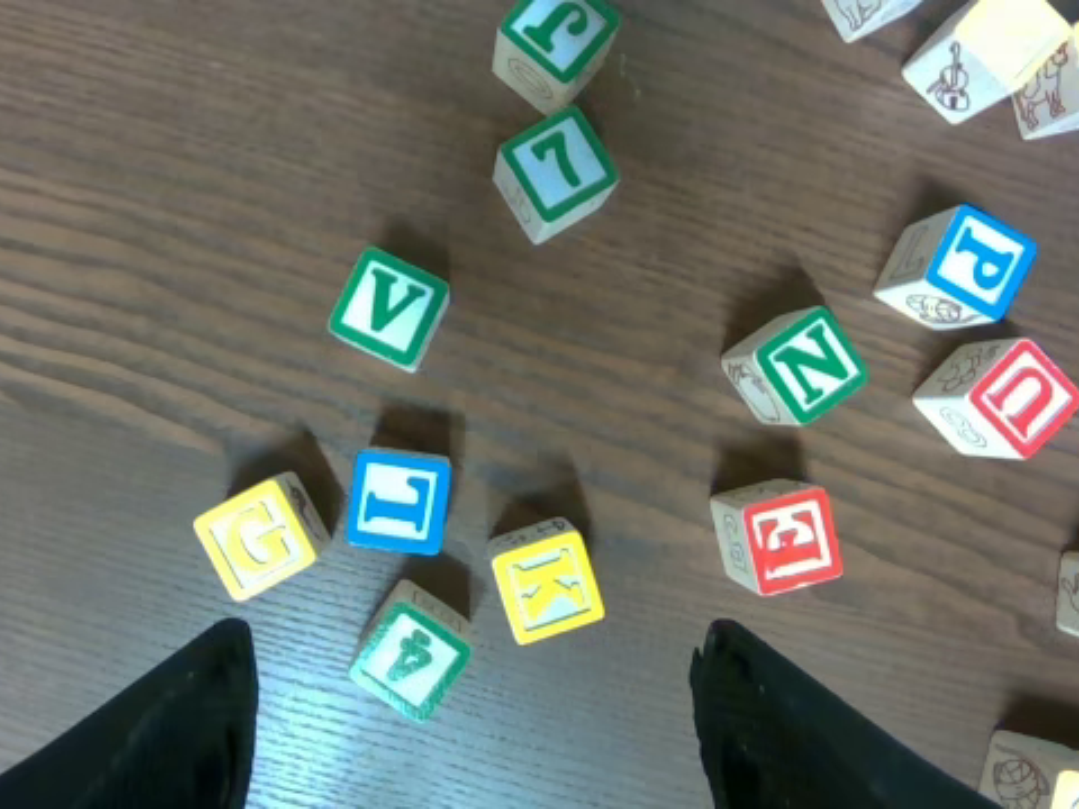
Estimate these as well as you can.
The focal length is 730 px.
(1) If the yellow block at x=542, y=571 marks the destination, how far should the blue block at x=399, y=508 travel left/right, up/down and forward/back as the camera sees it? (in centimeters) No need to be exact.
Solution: Right 5 centimetres, then down 2 centimetres, then forward 0 centimetres
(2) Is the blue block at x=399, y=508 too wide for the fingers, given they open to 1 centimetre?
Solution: Yes
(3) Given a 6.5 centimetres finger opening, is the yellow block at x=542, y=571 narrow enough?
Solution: Yes
